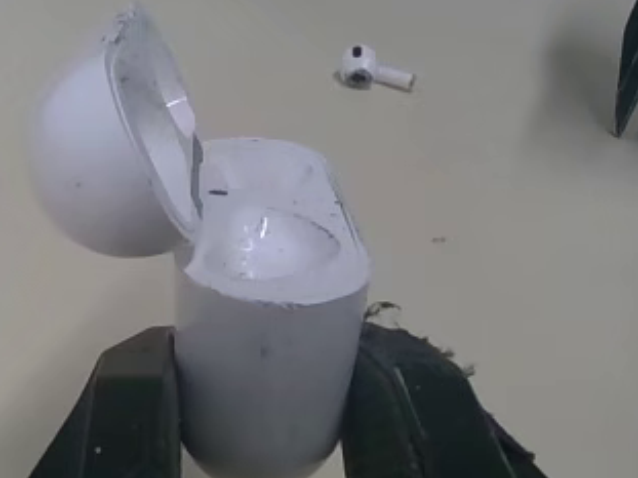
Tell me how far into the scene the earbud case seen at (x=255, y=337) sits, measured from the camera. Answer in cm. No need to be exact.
Around 8 cm.
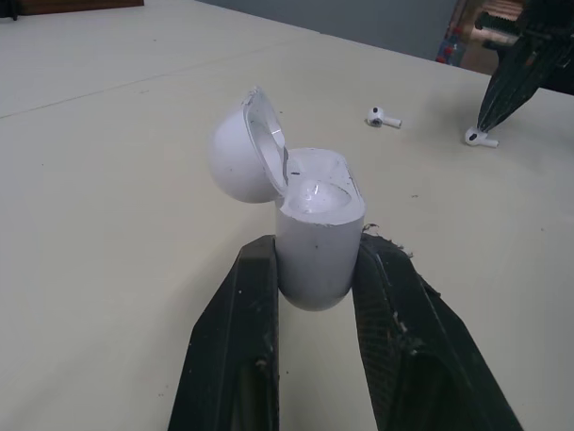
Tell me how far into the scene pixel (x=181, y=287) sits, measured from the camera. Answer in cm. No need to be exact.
Around 16 cm.
